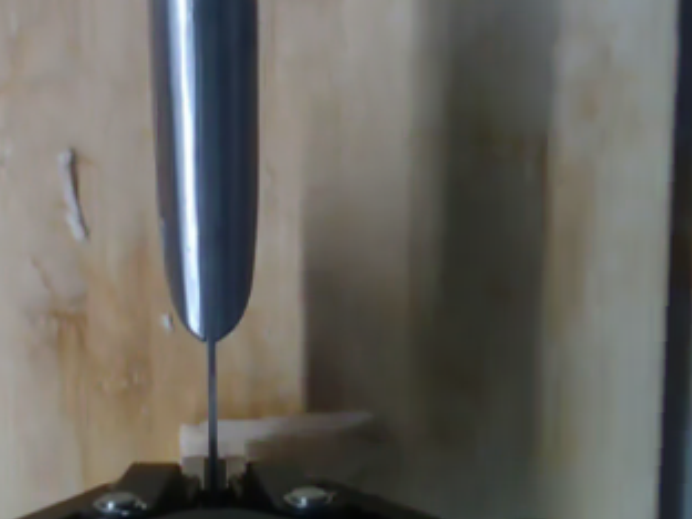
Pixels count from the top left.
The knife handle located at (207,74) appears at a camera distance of 145 millimeters.
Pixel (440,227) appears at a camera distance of 311 millimeters.
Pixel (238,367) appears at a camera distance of 315 millimeters.
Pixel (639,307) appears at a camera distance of 320 millimeters.
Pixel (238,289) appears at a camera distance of 160 millimeters.
